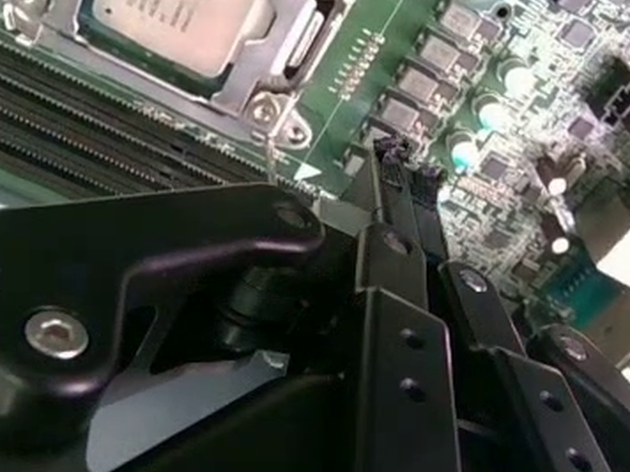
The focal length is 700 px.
Can you tell how far point (269, 191) is from the camera?
[A] 23 centimeters
[B] 6 centimeters
[C] 12 centimeters
[D] 3 centimeters
=> C
Can you tell how far point (593, 115) is from the camera?
[A] 34 centimeters
[B] 20 centimeters
[C] 58 centimeters
=> B
Can you tell how far point (200, 175) is from the camera?
[A] 40 centimeters
[B] 22 centimeters
=> B
Can you tell how far point (478, 53) is from the camera?
[A] 20 centimeters
[B] 28 centimeters
=> A
Can you tell how far point (602, 467) is from the camera?
[A] 14 centimeters
[B] 9 centimeters
[C] 24 centimeters
=> B
